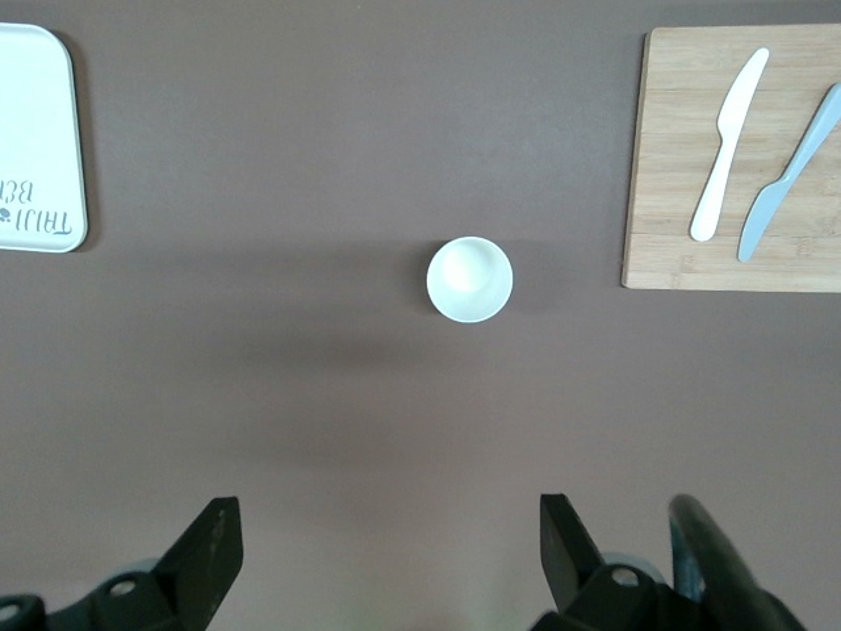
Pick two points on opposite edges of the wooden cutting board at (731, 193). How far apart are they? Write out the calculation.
Actual span ≈ 23.9 cm
Edges: (731, 28), (731, 289)
Apparent span = 289 − 28 = 261 px
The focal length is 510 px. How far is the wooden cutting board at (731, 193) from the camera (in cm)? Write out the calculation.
Depth = focal length × actual span / apparent span = 510 × 23.9 / 261 = 46.7 cm
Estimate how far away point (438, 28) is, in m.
0.476
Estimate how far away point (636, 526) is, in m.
0.586
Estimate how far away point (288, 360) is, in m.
0.564
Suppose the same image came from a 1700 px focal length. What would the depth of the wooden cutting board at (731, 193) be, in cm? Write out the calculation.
Depth = focal length × actual span / apparent span = 1700 × 23.9 / 261 = 155.7 cm
